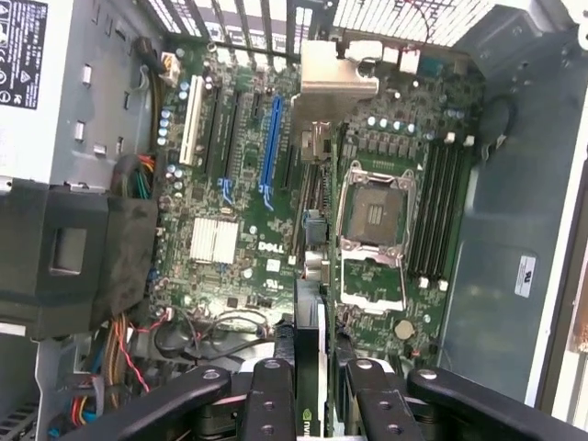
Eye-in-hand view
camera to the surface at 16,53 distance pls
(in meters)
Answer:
0.216
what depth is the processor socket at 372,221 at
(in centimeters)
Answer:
37.2
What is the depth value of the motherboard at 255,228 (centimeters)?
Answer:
37.0
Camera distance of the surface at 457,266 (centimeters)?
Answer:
36.9
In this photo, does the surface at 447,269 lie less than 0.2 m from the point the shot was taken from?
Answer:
no
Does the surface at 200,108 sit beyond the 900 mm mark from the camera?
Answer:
no
